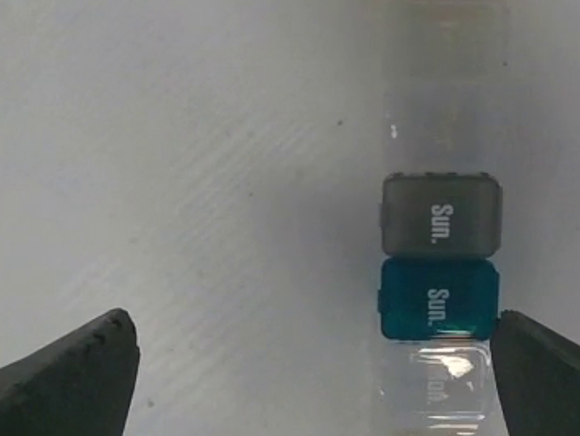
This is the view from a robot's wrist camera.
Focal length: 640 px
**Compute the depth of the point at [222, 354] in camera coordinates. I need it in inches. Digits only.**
9.8

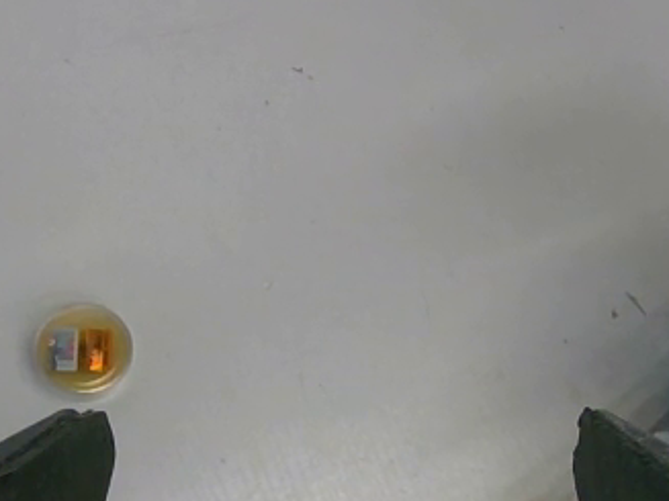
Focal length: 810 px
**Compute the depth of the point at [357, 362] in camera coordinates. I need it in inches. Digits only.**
14.5

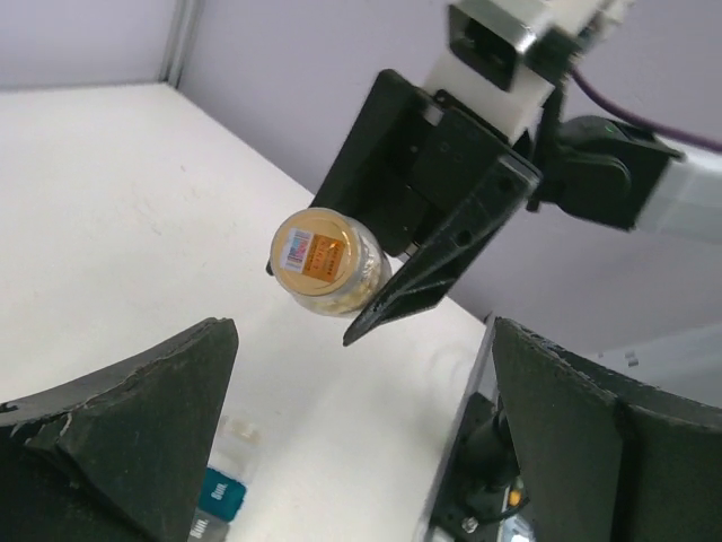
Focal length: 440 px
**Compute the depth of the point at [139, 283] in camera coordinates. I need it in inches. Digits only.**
17.7

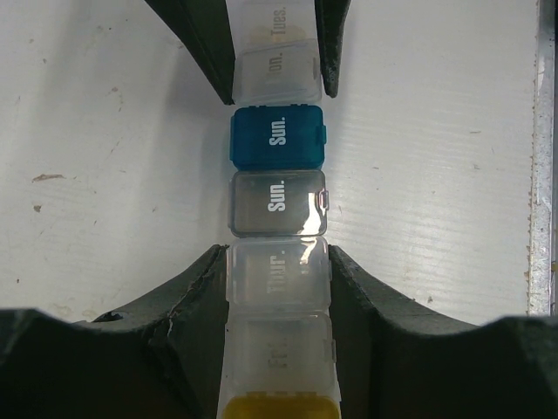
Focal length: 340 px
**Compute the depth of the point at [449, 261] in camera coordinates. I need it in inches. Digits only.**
5.9

